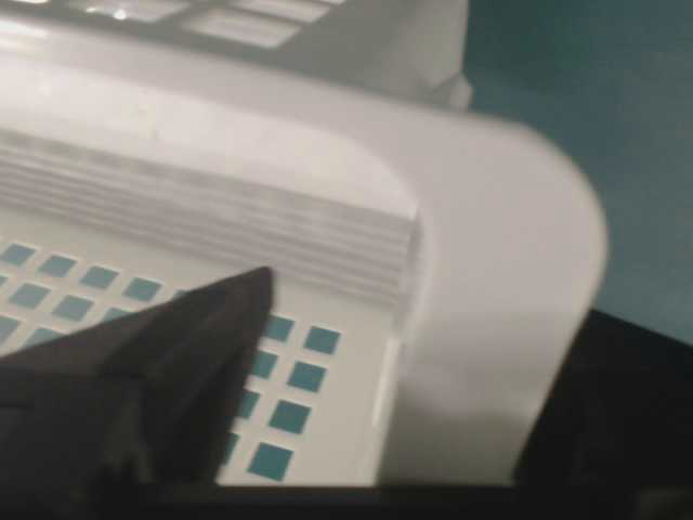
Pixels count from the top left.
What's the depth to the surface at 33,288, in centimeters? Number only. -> 22.9
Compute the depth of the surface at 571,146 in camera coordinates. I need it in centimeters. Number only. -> 19.2
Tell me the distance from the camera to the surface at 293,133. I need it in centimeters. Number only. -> 20.6
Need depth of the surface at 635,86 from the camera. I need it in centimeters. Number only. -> 17.8
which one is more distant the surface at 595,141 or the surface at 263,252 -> surface at 263,252
